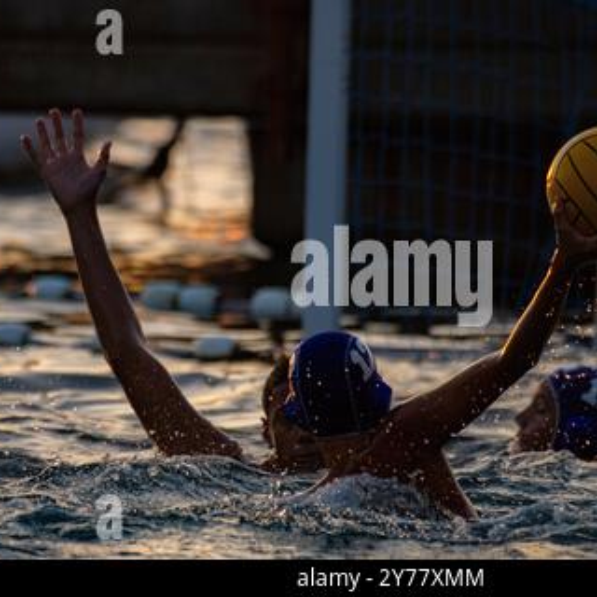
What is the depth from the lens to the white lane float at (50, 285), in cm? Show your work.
Edges: (27, 287), (73, 287)
Actual span parallel to the image plane: about 26.1 cm
Apparent span = 73 - 27 = 46 px
Focal length: about 1990 px
Distance = focal length * actual span / apparent span = 1990 * 26.1 / 46 = 1129.1 cm
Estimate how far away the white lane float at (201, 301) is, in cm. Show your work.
Edges: (177, 300), (218, 300)
Actual span parallel to the image plane: about 22.4 cm
Apparent span = 218 - 177 = 41 px
Distance = focal length * actual span / apparent span = 1990 * 22.4 / 41 = 1087.2 cm
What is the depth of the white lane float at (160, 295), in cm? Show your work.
Edges: (139, 295), (178, 295)
Actual span parallel to the image plane: about 21.6 cm
Apparent span = 178 - 139 = 39 px
Distance = focal length * actual span / apparent span = 1990 * 21.6 / 39 = 1102.2 cm
